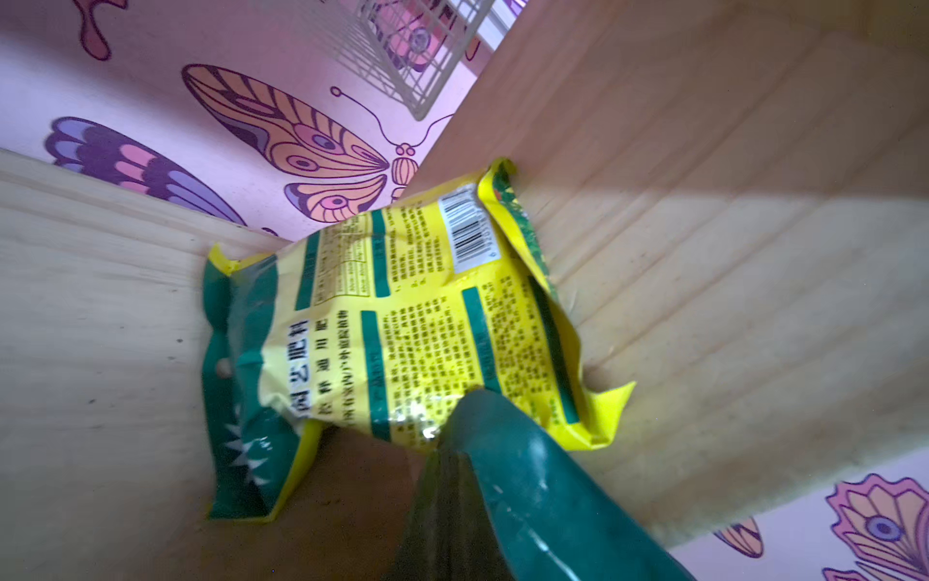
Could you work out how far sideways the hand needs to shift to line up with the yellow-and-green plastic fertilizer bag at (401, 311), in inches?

left by 0.7

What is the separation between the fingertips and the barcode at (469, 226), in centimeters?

7.7

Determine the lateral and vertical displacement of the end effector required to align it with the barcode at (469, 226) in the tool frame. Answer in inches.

right by 0.3, then up by 2.0

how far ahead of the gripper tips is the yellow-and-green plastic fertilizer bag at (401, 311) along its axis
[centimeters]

3.7

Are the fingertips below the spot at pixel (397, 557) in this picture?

no

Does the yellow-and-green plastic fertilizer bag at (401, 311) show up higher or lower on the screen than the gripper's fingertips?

higher

